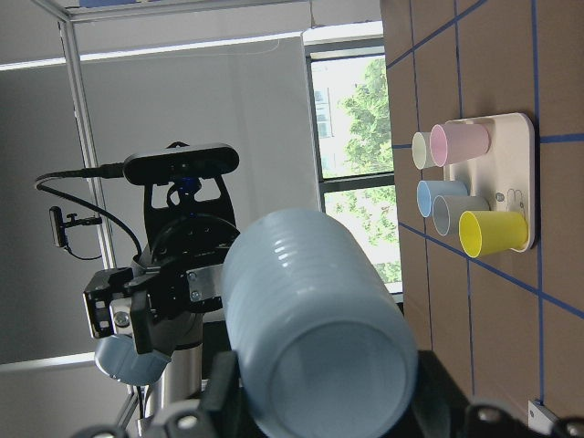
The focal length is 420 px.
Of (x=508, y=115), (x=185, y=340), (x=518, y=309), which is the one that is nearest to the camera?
(x=185, y=340)

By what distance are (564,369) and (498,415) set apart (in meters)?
0.65

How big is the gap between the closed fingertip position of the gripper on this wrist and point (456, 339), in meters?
0.98

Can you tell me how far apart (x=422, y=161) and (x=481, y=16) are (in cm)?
29.5

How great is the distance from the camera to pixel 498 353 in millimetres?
826

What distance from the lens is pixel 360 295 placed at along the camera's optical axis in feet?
0.42

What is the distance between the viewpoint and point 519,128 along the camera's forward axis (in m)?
0.65

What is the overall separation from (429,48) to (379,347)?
96.5cm

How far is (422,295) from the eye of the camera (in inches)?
48.50

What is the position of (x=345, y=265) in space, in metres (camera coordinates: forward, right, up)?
(0.145, 0.016, -0.017)

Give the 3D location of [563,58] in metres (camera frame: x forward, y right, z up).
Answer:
(0.543, 0.345, 0.204)

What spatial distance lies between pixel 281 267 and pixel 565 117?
56.3 cm

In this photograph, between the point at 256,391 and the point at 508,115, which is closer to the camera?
the point at 256,391

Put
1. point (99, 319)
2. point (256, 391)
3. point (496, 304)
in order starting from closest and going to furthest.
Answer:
point (256, 391) < point (99, 319) < point (496, 304)

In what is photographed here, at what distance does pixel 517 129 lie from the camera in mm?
658

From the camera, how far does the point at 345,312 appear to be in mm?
125

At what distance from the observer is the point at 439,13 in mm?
876

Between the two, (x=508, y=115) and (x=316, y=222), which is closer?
(x=316, y=222)

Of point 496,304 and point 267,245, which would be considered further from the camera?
point 496,304

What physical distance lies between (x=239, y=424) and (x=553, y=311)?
25.47 inches

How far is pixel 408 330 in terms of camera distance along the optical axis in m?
0.14

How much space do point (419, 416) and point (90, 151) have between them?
140.8 cm

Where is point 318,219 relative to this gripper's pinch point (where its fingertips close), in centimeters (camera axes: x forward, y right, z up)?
(2.1, -0.2, 5.9)

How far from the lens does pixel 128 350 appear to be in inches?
16.67

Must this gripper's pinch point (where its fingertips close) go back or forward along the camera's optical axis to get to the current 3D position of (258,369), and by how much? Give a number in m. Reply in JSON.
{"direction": "back", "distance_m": 0.033}

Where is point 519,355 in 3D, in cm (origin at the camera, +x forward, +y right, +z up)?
(74.9, 39.6, -24.8)

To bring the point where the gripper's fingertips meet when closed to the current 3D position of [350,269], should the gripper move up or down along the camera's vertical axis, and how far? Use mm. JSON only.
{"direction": "up", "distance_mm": 42}
